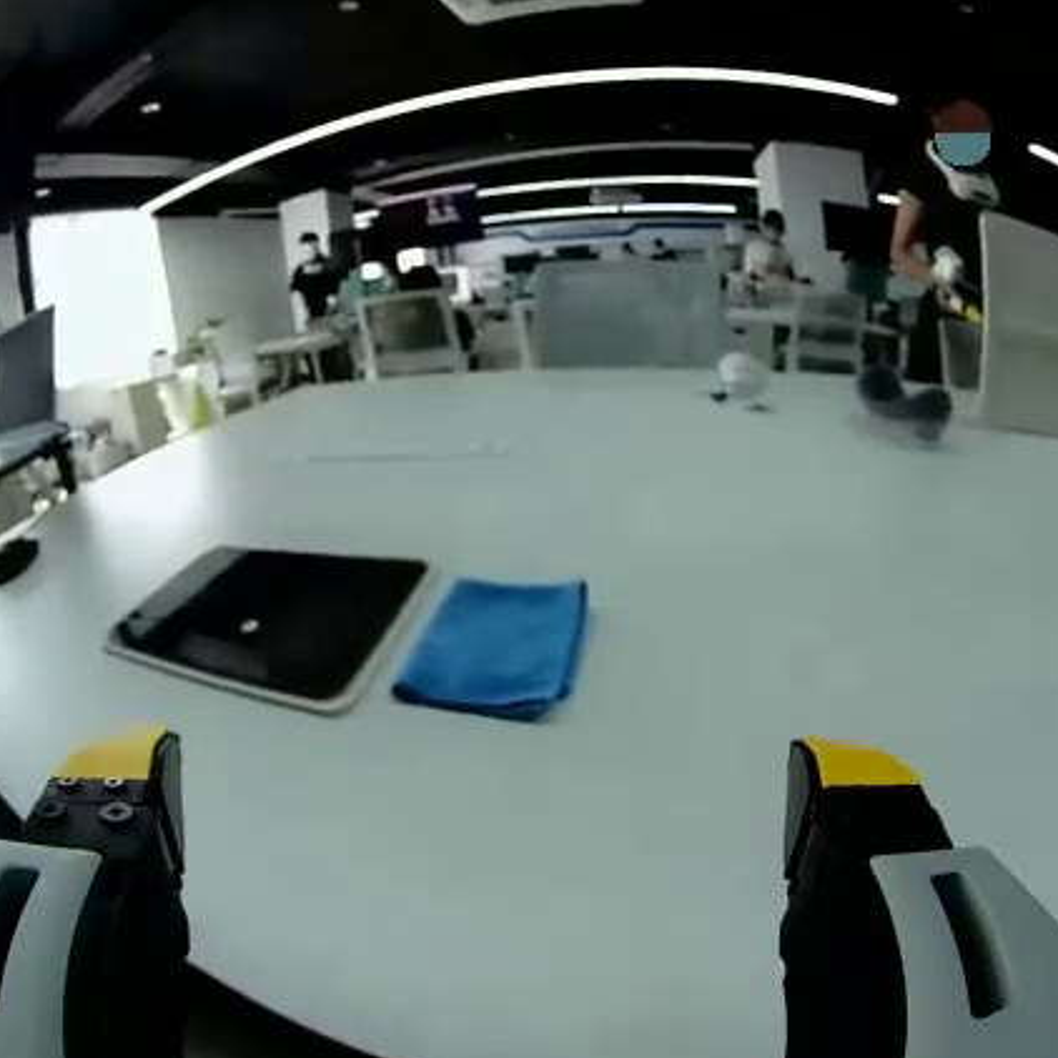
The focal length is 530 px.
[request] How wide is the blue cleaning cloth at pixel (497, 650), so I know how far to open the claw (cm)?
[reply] 9.4 centimeters
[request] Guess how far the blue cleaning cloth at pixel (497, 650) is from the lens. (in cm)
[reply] 29.1 centimeters
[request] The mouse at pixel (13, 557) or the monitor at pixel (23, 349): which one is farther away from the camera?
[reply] The monitor
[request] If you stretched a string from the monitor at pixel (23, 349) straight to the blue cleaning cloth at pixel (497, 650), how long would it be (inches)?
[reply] 42.2 inches
